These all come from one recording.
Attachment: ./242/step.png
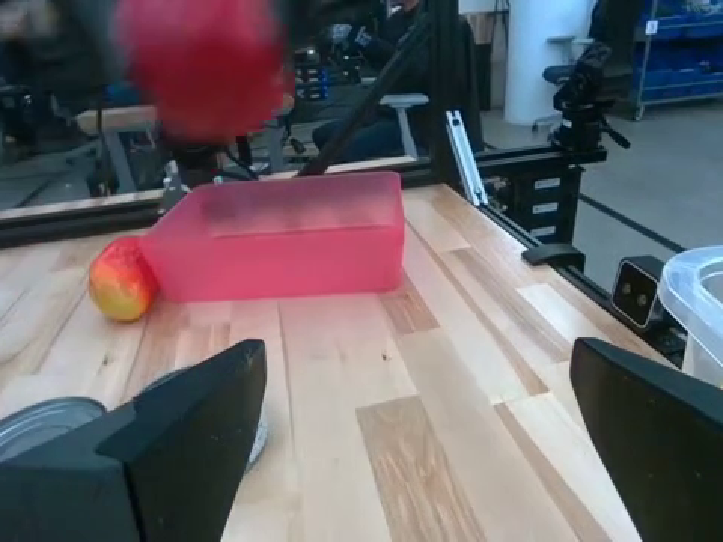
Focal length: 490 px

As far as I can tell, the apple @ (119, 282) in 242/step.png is 0.44 metres from the camera.
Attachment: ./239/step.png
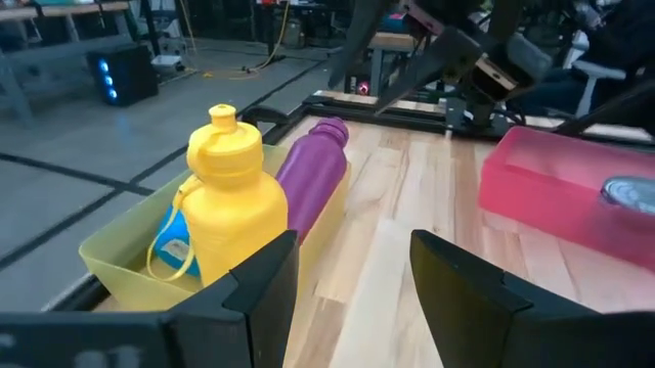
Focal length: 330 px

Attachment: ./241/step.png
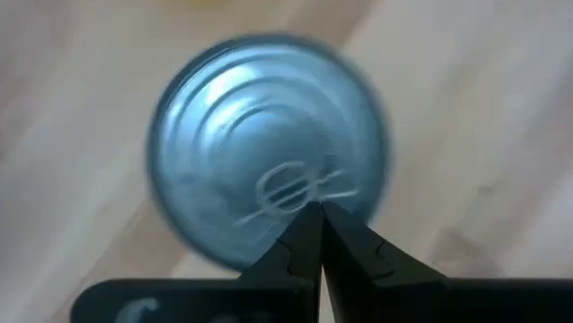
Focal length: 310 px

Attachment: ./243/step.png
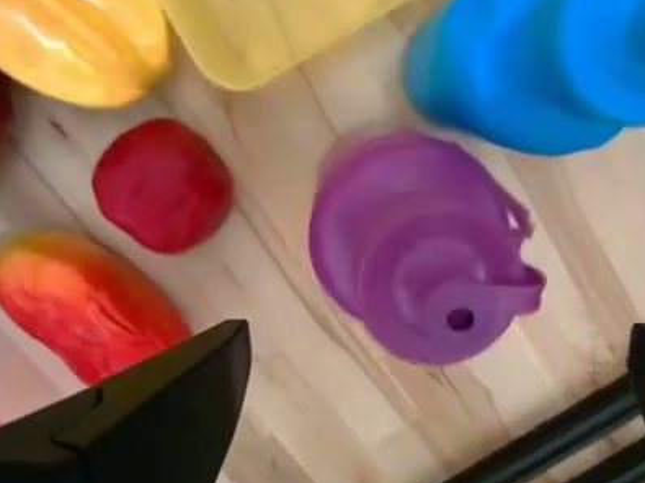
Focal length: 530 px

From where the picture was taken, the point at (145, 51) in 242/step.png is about 0.17 metres away.
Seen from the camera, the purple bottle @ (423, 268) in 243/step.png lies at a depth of 0.17 metres.
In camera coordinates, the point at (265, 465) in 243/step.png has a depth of 0.36 metres.
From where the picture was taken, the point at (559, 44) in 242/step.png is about 3.65 metres away.
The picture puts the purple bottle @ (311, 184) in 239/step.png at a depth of 0.36 metres.
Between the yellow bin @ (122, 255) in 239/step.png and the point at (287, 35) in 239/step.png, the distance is 5.01 metres.
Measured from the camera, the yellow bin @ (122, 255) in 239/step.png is 0.33 metres away.
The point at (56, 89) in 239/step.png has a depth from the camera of 3.24 metres.
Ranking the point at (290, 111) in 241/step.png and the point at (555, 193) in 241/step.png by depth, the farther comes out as the point at (555, 193) in 241/step.png.
